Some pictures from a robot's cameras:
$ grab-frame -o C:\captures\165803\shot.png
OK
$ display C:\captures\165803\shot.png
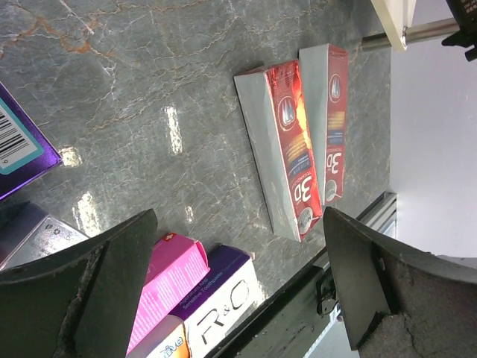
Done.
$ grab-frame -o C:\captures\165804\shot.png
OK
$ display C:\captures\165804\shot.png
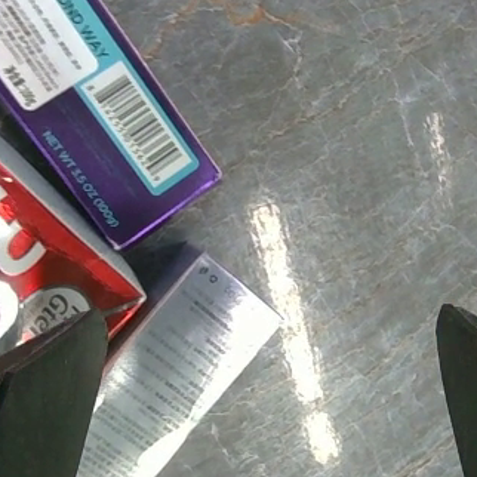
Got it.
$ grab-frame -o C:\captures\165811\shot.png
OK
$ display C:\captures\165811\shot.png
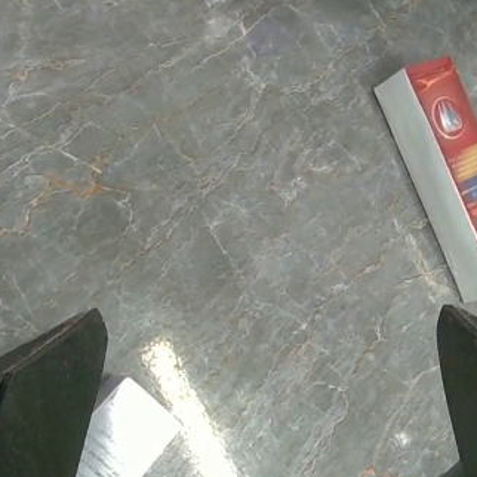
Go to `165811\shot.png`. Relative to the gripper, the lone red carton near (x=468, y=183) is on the right.
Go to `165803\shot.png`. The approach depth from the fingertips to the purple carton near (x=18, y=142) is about 2.2 centimetres.
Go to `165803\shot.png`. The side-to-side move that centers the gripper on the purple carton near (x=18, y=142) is 10.6 centimetres left.
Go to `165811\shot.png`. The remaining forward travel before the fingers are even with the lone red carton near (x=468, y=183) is 25.6 centimetres.
